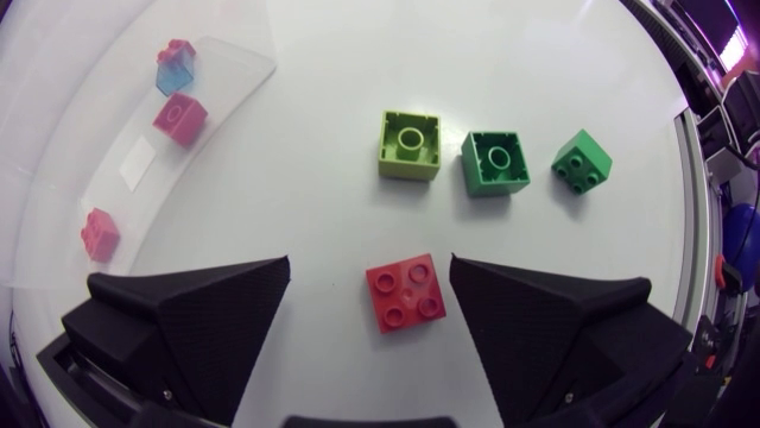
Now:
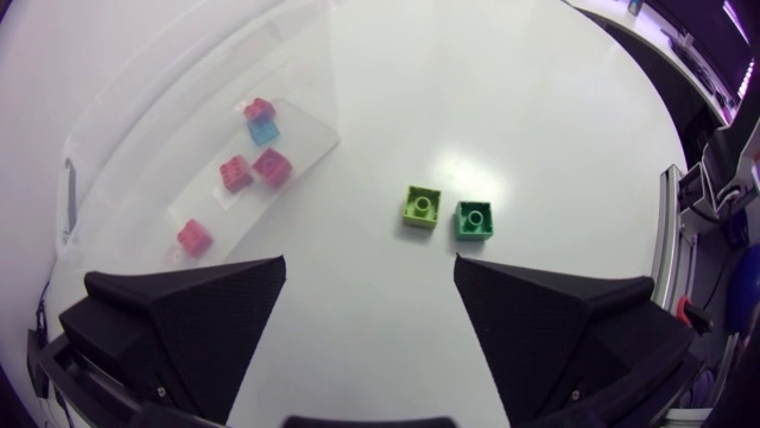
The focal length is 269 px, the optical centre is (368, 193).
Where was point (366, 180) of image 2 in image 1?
[316, 114]
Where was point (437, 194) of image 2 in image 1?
[434, 122]
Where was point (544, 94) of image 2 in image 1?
[543, 14]
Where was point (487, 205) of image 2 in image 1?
[512, 136]
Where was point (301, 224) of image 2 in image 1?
[222, 193]
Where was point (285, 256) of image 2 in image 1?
[204, 246]
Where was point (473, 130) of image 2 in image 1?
[466, 43]
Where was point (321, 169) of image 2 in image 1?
[250, 109]
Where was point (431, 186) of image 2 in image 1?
[418, 112]
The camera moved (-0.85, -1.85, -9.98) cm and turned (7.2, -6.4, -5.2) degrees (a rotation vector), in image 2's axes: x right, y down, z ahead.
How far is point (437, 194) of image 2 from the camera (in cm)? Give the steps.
Match in image 1: (434, 122)
Lens distortion: small
With the camera's turn undone = (434, 122) rotated by (-7.2, 6.4, 5.2) degrees = (470, 163)
Shift in x = 470 - 437 = 33 px
Pixels from centre = 470 - 368 = 102 px
Depth = (focal length · move right - pixels from centre · move ahead) / shift = (269 · (-0.85) - 102 · (-9.98)) / 33 = (-228.65 - (-1017.96)) / 33 = 789.31 / 33 = 23.9 cm
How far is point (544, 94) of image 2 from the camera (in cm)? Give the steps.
Match in image 1: (543, 14)
Lens distortion: too large to triangulate
Estimated depth ≈ 31.2 cm
